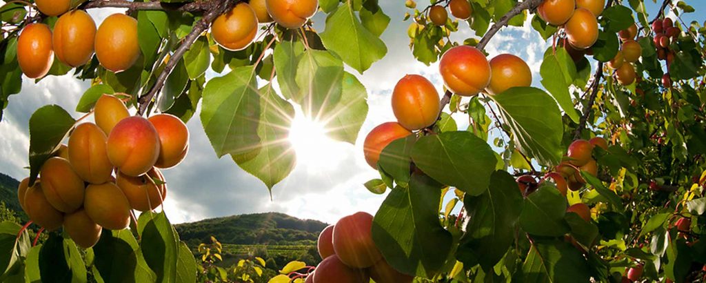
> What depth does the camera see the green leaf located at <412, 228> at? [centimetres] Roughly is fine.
approximately 50 cm
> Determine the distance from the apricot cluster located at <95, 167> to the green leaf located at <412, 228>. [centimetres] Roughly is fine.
approximately 25 cm
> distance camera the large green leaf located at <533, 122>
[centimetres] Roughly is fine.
approximately 51 cm
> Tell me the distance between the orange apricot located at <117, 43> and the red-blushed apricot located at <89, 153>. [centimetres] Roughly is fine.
approximately 10 cm
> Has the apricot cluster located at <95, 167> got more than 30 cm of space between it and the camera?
yes
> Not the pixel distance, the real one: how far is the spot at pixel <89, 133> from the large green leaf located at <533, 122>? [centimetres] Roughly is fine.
approximately 35 cm
